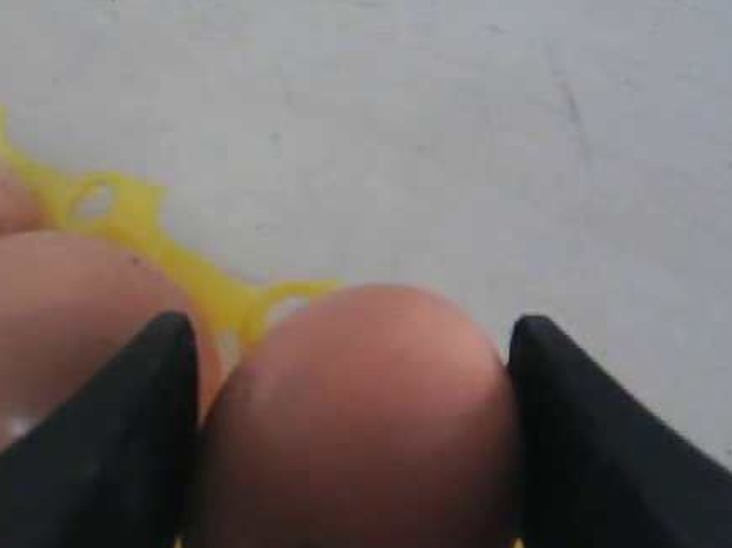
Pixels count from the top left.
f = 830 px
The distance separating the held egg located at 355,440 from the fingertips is 3cm.
